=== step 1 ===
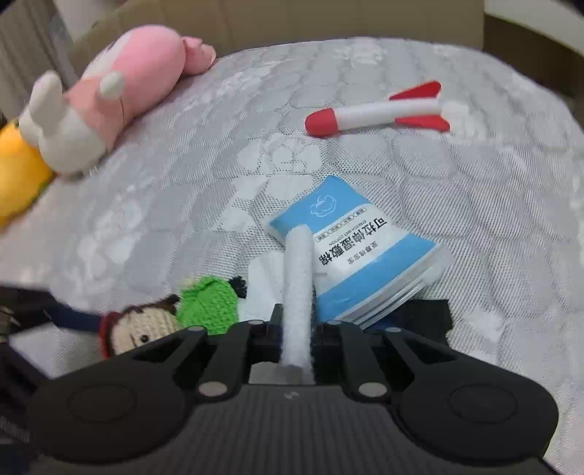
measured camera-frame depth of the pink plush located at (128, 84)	36.2 cm
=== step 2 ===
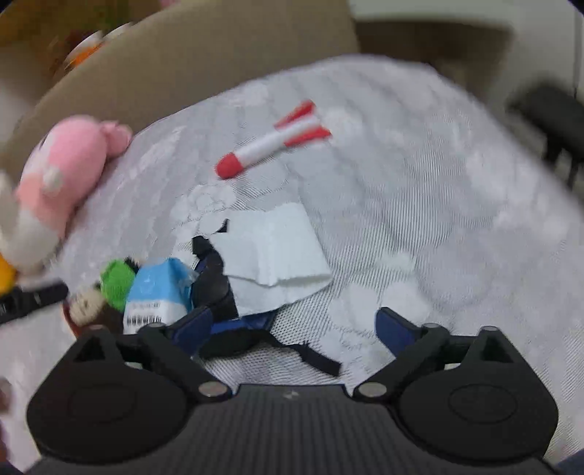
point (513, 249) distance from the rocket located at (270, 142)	33.9 cm
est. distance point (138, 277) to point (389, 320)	23.7 cm
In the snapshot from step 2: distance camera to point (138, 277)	24.0 cm
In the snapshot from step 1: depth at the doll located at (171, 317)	16.9 cm
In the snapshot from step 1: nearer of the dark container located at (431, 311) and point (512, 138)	The dark container located at (431, 311)
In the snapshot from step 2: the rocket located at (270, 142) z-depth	37.3 cm
